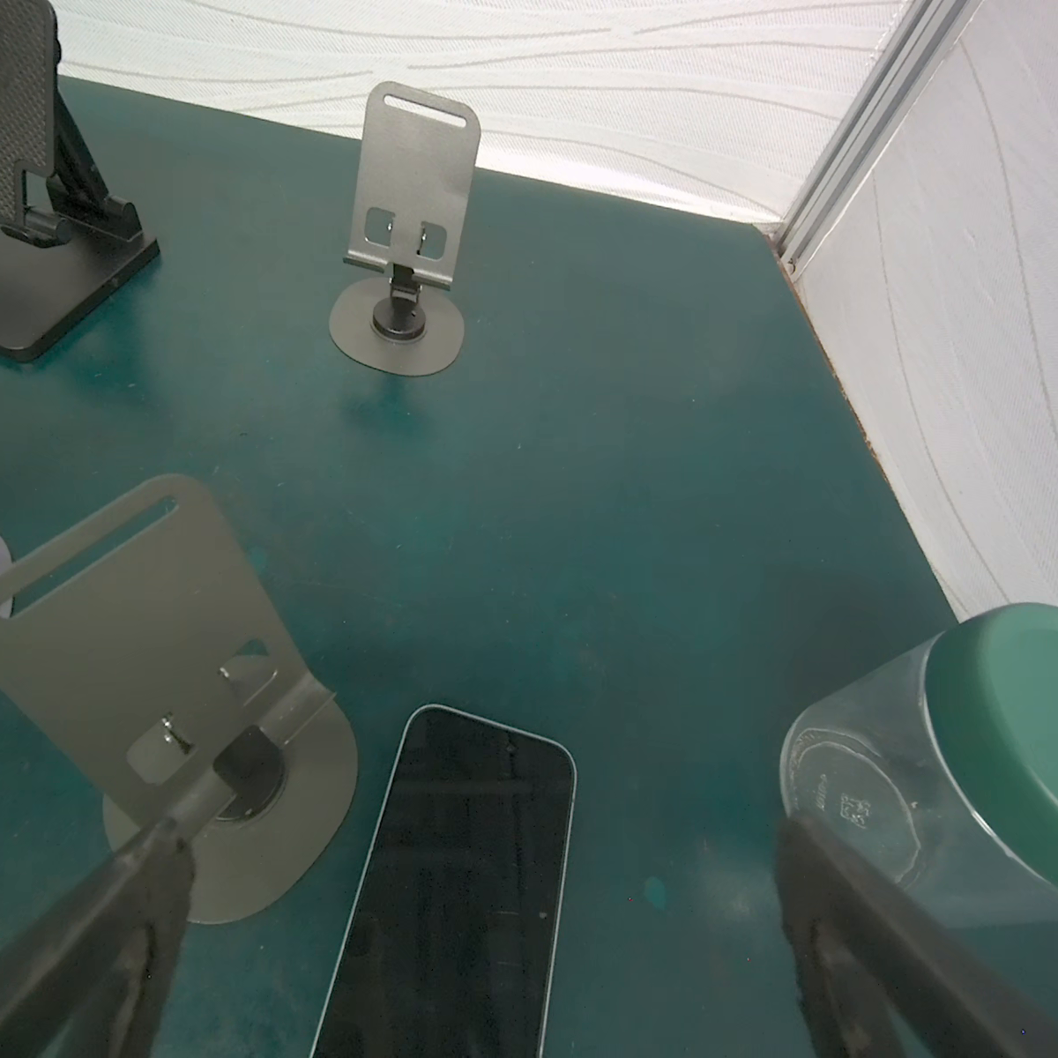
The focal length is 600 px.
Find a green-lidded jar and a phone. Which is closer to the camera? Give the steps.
Green-lidded jar: at (1016, 765), depth ≈ 16.7 cm
Phone: at (440, 979), depth ≈ 19.9 cm
Compare the depths: 16.7 < 19.9
Answer: green-lidded jar
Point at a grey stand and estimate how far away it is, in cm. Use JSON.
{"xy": [146, 659], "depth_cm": 15.2}
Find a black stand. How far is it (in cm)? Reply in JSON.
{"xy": [11, 295], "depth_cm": 31.7}
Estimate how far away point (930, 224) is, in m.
0.463
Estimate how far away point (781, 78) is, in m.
0.494
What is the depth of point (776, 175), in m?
0.551
